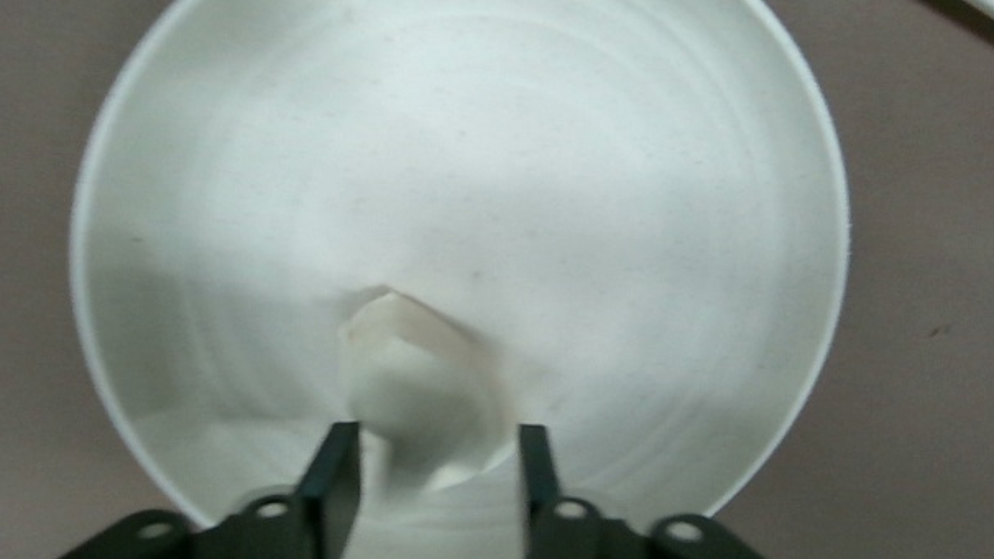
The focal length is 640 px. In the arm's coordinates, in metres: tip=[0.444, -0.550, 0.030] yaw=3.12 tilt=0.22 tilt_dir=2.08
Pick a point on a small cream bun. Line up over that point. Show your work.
Small cream bun: pixel (414, 393)
Going straight down, the gripper lands at: (434, 455)
Gap right in the image ≈ -0.004 m
Gap up in the image ≈ 0.020 m
Image right, in the arm's axes = (cos(yaw), sin(yaw)) = (cos(3.12), sin(3.12)) = (-1.000, 0.022)
Image up, in the arm's axes = (-sin(yaw), cos(yaw)) = (-0.022, -1.000)
Move = gap right × image right + gap up × image up = -0.004 × (-1.000, 0.022) + 0.020 × (-0.022, -1.000) = (0.004, -0.020) m
New position = tip + move = (0.444, -0.550) + (0.004, -0.020) = (0.448, -0.570) m
Length of the move = √(0.004² + (-0.020)²) = 0.02040 m
Lined up before the move (within 0.02 m)? 0.02040 ≥ 0.02, so no
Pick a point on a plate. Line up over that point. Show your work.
Plate: pixel (603, 89)
Going straight down, the gripper lands at: (434, 455)
Gap right in the image ≈ 0.049 m
Gap up in the image ≈ 0.097 m
Image right, in the arm's axes = (cos(yaw), sin(yaw)) = (cos(3.12), sin(3.12)) = (-1.000, 0.022)
Image up, in the arm's axes = (-sin(yaw), cos(yaw)) = (-0.022, -1.000)
Move = gap right × image right + gap up × image up = 0.049 × (-1.000, 0.022) + 0.097 × (-0.022, -1.000) = (-0.051, -0.096) m
New position = tip + move = (0.444, -0.550) + (-0.051, -0.096) = (0.393, -0.646) m
Length of the move = √((-0.051)² + (-0.096)²) = 0.109 m
Lined up before the move (within 0.02 m)? 0.109 ≥ 0.02, so no
